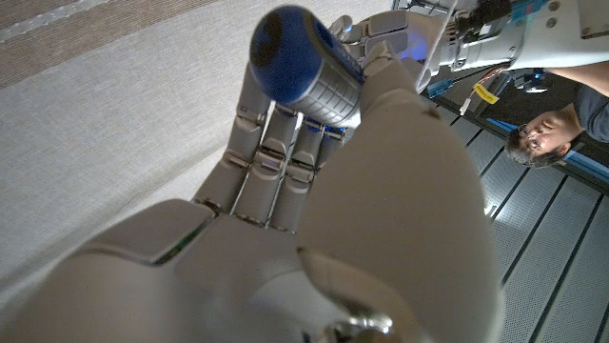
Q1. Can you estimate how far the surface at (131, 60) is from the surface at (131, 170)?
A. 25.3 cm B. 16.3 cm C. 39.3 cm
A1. A

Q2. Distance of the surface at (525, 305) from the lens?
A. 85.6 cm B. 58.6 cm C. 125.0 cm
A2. C

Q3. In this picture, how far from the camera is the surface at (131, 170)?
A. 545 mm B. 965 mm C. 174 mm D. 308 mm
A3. A

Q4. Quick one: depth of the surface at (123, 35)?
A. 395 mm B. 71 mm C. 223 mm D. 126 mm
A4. A

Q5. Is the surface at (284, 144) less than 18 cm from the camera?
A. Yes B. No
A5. A

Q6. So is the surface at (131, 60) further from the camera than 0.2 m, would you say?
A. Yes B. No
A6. A

